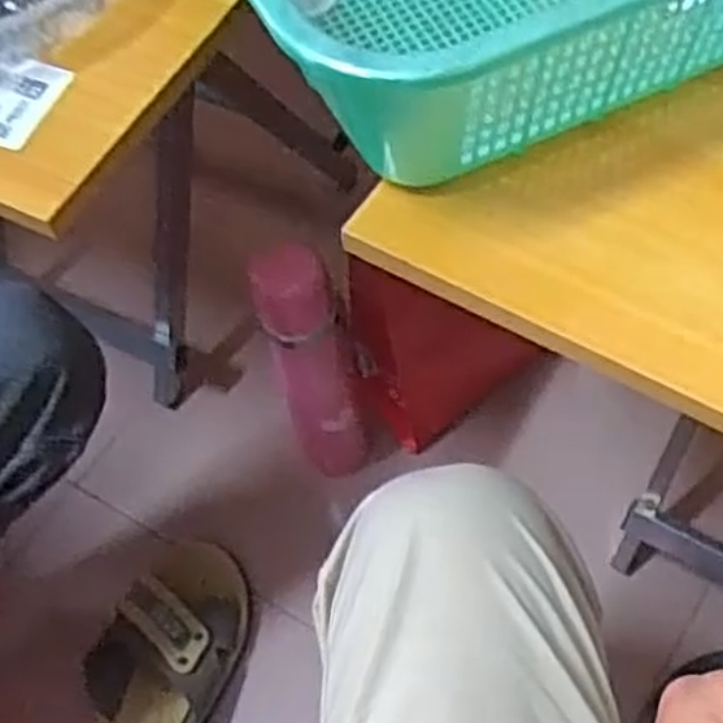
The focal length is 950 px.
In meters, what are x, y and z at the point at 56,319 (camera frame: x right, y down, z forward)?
(-0.186, -0.021, 0.637)

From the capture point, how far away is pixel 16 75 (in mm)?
581

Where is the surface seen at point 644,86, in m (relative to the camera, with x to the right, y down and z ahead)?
(0.147, -0.137, 0.498)

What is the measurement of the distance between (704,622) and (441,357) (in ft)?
1.160

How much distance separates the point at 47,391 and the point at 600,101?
378mm

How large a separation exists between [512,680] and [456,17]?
1.239 ft

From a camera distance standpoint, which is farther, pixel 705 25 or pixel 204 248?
pixel 204 248

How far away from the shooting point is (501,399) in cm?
99.1

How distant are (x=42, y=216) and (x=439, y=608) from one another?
283 millimetres

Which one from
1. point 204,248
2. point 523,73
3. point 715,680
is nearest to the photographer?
point 715,680

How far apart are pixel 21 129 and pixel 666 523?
593 mm

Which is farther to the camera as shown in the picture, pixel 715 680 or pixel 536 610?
pixel 536 610

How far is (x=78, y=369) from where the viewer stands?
657 millimetres

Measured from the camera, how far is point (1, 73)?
0.582m

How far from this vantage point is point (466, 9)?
1.918 feet

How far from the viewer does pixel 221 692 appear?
2.836 ft

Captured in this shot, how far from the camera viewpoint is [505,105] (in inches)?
18.11

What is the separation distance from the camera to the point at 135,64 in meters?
0.580

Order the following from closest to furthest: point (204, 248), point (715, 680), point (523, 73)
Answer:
point (715, 680) → point (523, 73) → point (204, 248)

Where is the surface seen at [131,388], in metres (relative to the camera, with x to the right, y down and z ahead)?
(-0.236, 0.036, 1.054)

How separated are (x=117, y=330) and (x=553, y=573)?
2.251 ft

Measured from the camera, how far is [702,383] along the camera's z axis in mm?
429
